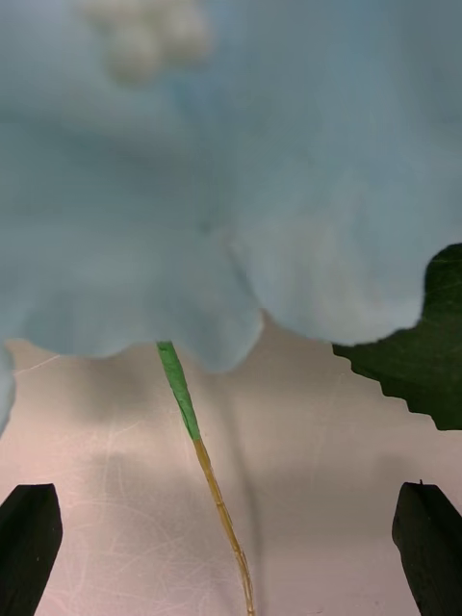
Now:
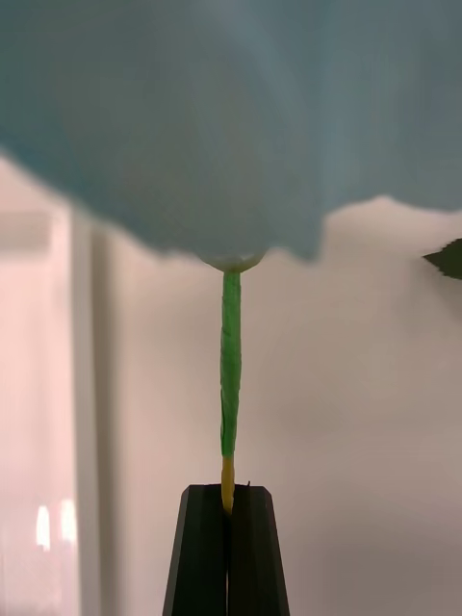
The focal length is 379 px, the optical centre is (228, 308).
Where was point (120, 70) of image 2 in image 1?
out of view
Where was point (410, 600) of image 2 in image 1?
out of view
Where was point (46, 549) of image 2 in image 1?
out of view
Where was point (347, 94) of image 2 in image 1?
out of view
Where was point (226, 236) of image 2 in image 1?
out of view
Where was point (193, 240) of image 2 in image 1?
out of view
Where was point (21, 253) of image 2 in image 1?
out of view
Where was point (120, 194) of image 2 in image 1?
out of view
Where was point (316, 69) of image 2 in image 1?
out of view
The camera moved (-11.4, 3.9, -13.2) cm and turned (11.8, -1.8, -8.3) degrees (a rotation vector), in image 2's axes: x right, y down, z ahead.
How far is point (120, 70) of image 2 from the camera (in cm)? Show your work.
Same point in image 1: out of view, so can't triangulate
Estimated depth ≈ 23.3 cm
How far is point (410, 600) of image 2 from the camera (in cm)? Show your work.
Same point in image 1: out of view, so can't triangulate
Estimated depth ≈ 25.2 cm
